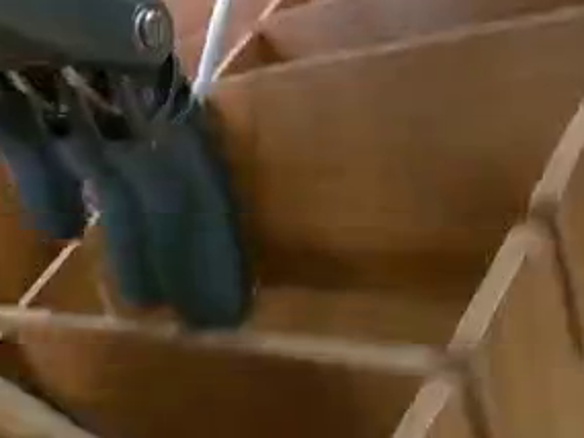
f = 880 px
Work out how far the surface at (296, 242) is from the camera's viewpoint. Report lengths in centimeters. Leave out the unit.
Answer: 22.6
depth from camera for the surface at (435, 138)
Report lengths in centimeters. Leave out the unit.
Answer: 19.3
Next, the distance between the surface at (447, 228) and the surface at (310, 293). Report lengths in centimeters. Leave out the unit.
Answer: 4.3
